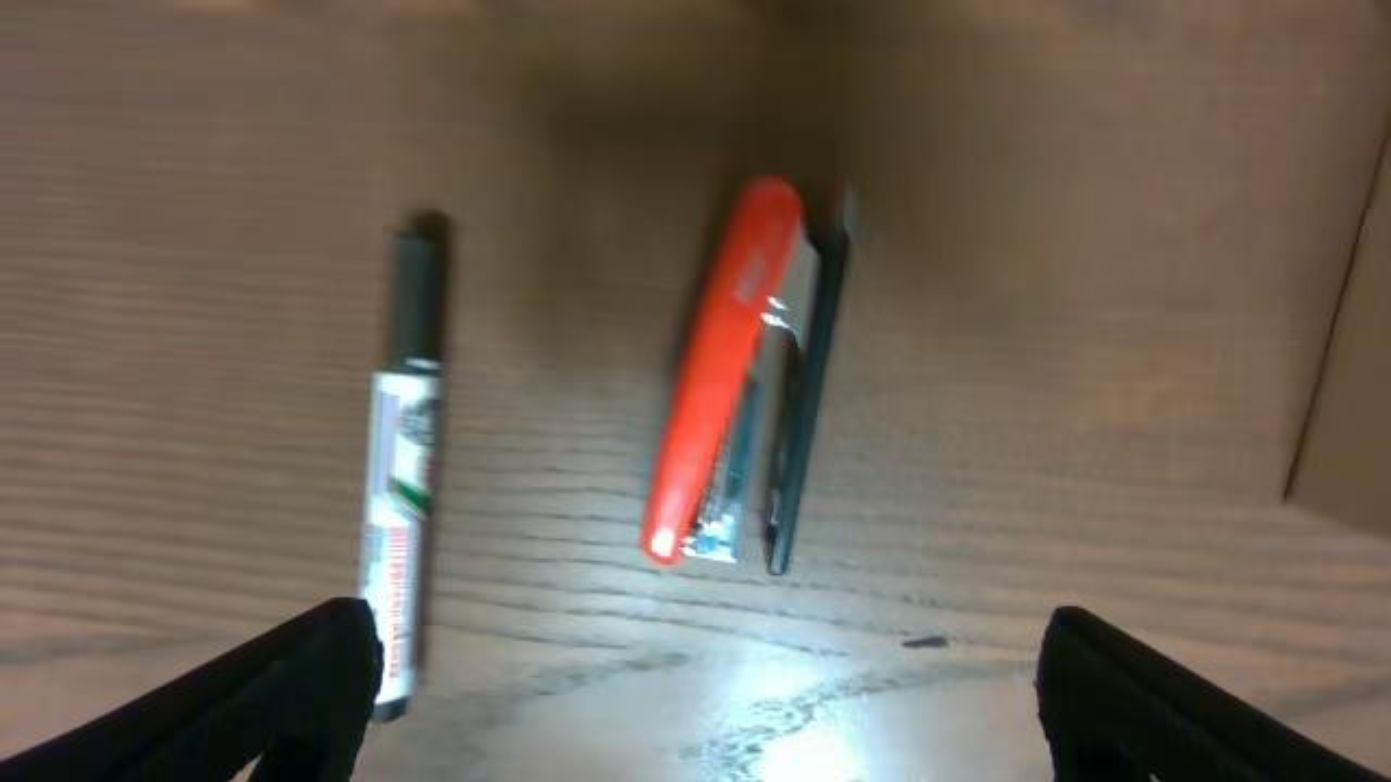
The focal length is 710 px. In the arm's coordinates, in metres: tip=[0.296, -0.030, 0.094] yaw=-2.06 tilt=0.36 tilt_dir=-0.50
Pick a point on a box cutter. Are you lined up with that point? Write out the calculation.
Box cutter: at (735, 446)
Spot straight below the gripper: (696, 489)
Gap right in the picture ≈ 0.010 m
Gap up in the picture ≈ 0.011 m
Picture right, in the arm's axes = (cos(yaw), sin(yaw)) = (cos(-2.06), sin(-2.06)) = (-0.470, -0.883)
Picture up, in the arm's axes = (-sin(yaw), cos(yaw)) = (0.883, -0.470)
Move = gap right · picture right + gap up · picture up = 0.010 · (-0.470, -0.883) + 0.011 · (0.883, -0.470) = (0.005, -0.014) m
Goal = tip + move = (0.296, -0.030) + (0.005, -0.014) = (0.301, -0.044) m
Distance to move = √(0.005² + (-0.014)²) = 0.015 m
Lined up (within 0.02 m)? 0.015 < 0.02, so yes
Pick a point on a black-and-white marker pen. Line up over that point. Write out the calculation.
Black-and-white marker pen: at (407, 379)
Spot straight below the gripper: (696, 489)
Gap right in the picture ≈ -0.076 m
Gap up in the picture ≈ 0.028 m
Picture right, in the arm's axes = (cos(yaw), sin(yaw)) = (cos(-2.06), sin(-2.06)) = (-0.470, -0.883)
Picture up, in the arm's axes = (-sin(yaw), cos(yaw)) = (0.883, -0.470)
Move = gap right · picture right + gap up · picture up = -0.076 · (-0.470, -0.883) + 0.028 · (0.883, -0.470) = (0.060, 0.054) m
Goal = tip + move = (0.296, -0.030) + (0.060, 0.054) = (0.356, 0.024) m
Distance to move = √(0.060² + 0.054²) = 0.081 m
Lined up already (within 0.02 m)? 0.081 ≥ 0.02, so no
